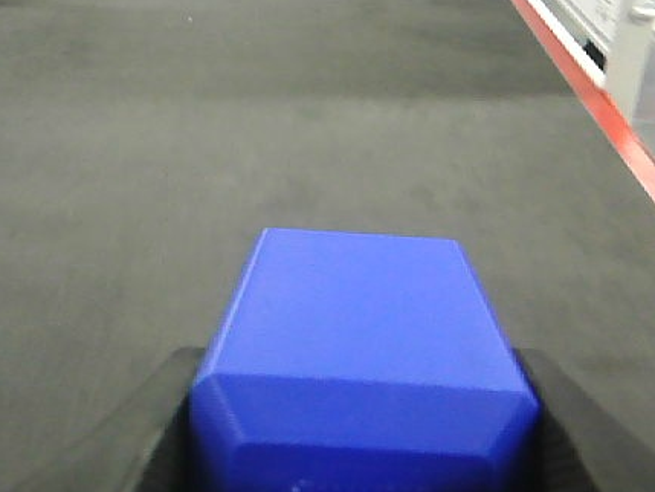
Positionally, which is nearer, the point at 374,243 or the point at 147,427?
the point at 147,427

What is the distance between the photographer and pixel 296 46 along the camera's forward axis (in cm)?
92.5

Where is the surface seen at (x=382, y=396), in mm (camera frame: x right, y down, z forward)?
(7, 20, 101)

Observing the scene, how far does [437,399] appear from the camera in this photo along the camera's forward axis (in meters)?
0.102

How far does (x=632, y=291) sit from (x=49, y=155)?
490 mm

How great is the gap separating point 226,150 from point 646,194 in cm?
36.4

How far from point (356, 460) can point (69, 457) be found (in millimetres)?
34

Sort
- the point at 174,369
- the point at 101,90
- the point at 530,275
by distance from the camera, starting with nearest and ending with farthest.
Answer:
1. the point at 174,369
2. the point at 530,275
3. the point at 101,90

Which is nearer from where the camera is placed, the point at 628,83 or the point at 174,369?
the point at 174,369

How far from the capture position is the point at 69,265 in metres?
0.529

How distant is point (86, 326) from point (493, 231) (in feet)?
0.972

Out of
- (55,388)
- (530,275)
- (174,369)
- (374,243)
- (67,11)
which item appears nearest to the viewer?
(174,369)

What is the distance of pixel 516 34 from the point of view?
96.9cm

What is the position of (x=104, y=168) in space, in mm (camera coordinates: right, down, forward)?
(-188, -66, 650)

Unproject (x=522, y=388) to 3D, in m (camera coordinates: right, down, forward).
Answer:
(0.027, 0.020, 0.104)

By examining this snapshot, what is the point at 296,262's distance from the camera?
148 mm

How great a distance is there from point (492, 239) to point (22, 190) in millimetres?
372

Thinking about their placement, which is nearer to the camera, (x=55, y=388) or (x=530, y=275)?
(x=55, y=388)

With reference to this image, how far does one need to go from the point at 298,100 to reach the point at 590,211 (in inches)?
12.99

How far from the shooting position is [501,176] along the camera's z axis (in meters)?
0.642

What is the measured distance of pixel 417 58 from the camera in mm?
895

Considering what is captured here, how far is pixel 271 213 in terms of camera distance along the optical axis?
589 millimetres

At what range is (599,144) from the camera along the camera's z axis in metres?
0.698
